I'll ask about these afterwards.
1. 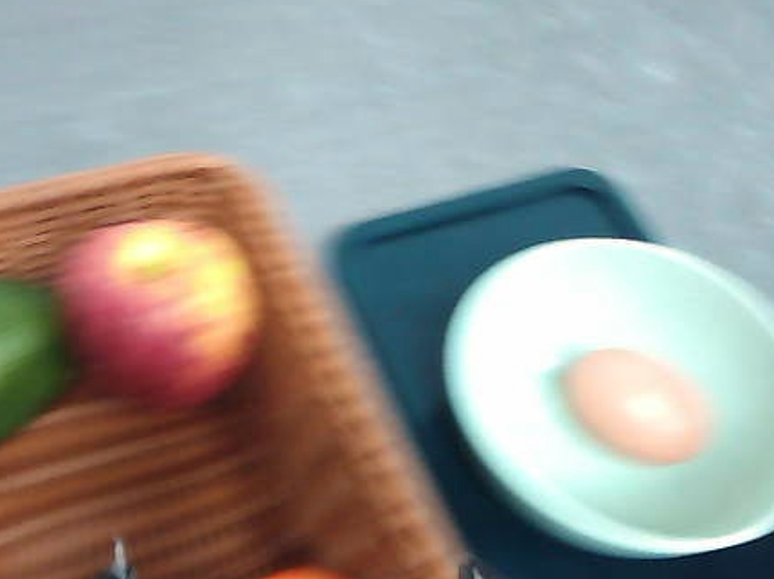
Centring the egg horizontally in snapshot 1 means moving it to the left.
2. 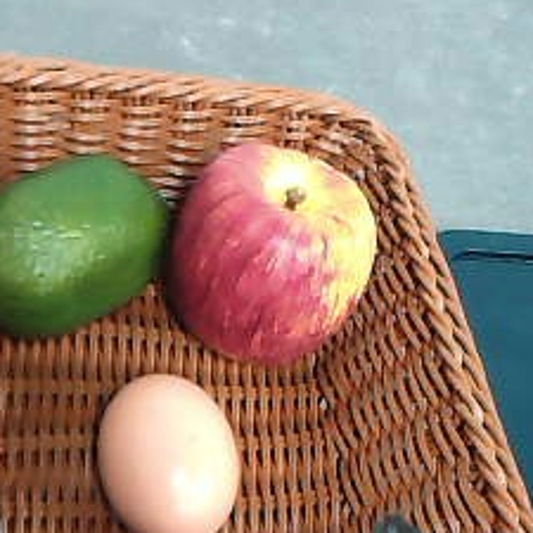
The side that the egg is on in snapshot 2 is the left.
